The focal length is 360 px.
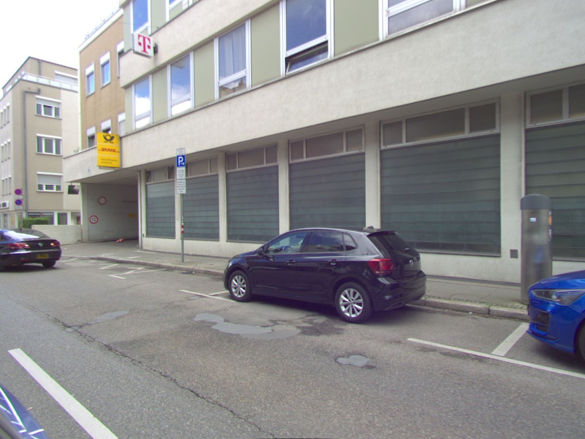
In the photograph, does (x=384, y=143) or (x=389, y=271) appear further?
(x=384, y=143)

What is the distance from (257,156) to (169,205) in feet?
20.9

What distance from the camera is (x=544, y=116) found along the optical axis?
24.1 ft

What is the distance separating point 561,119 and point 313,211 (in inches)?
260

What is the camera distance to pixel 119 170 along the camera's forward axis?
18.5m

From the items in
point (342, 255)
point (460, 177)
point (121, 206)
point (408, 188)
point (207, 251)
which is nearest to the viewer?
point (342, 255)

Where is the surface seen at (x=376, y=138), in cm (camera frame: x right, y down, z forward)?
(229, -212, 984)

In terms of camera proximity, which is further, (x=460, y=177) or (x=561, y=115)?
(x=460, y=177)

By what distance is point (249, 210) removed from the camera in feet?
43.9

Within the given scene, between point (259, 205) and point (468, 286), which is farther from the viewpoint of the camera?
point (259, 205)

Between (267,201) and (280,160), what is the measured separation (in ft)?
4.87

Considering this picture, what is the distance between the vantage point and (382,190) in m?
9.83

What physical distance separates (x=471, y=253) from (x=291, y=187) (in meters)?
5.85

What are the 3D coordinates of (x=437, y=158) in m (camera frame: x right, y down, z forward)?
(3.51, -1.44, 8.80)

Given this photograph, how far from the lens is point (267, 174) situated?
12.8 meters

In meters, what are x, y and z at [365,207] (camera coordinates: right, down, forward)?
(2.04, -0.34, 10.25)

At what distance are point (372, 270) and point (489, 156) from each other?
476 centimetres

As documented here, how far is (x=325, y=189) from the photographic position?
11103 mm

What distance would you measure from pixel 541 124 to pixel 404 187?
3178 mm

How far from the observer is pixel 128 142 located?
1800 cm

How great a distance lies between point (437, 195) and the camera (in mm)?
8858

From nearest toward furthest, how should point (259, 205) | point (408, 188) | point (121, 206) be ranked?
point (408, 188) < point (259, 205) < point (121, 206)

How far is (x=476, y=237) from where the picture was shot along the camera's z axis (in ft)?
27.1
